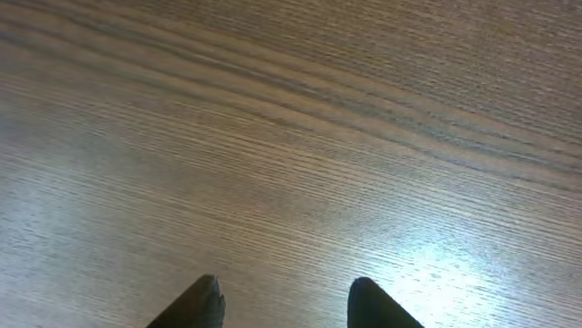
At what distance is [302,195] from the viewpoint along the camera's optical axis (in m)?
0.219

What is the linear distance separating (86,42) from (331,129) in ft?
0.474

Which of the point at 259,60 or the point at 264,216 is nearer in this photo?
the point at 259,60

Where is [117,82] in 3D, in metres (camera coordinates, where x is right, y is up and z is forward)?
(-0.098, 0.046, 0.205)

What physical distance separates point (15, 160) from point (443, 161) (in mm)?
258

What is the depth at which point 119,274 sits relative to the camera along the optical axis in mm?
244

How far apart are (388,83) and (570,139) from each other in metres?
0.103

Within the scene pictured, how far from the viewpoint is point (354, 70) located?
0.196m

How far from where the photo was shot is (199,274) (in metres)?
0.240

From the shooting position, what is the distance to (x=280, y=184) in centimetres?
21.8

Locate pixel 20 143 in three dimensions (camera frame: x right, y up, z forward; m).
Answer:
(-0.166, 0.013, 0.220)

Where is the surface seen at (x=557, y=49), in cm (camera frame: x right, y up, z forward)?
(13.5, 5.8, 18.7)

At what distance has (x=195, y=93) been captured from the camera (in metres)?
0.205

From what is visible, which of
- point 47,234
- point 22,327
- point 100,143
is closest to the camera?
point 100,143

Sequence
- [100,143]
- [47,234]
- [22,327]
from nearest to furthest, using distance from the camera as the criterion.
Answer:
1. [100,143]
2. [47,234]
3. [22,327]

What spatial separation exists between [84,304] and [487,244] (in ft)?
0.880

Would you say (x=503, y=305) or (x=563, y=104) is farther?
(x=503, y=305)

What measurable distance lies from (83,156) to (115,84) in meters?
0.050

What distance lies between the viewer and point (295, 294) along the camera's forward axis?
0.788ft

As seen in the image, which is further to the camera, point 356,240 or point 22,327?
point 22,327

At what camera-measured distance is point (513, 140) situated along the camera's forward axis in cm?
20.2

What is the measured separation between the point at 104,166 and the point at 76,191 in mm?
27

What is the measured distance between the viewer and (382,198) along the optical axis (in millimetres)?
216
